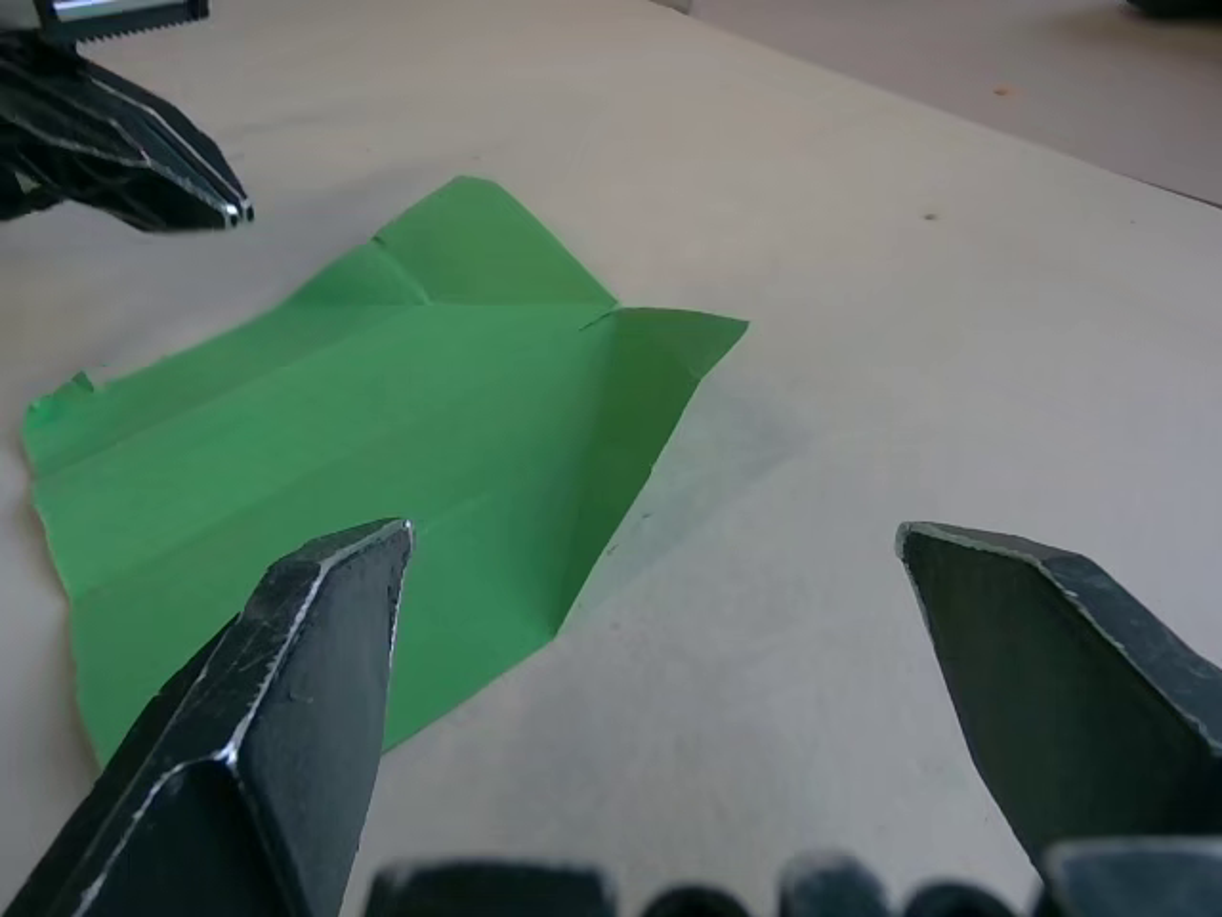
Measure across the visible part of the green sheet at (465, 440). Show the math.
Physical span ≈ 16.0 cm
Opposite edges: (73, 644), (708, 315)
Span in pixels = √((708 - 73)² + (644 - 315)²) = 715 px
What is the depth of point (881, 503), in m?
0.148
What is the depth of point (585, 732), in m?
0.125
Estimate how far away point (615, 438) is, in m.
0.174
